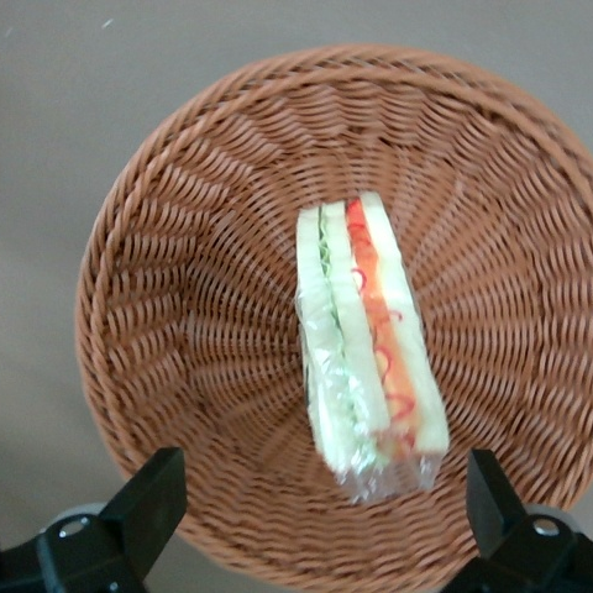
**In standard image coordinates, is the x value of the basket located at (535, 258) greater than half the image width?**
Yes.

**Suppose the photo fades out column by column, beginning on the left. Is the basket located at (535, 258) gone before the middle of the picture?**
No.

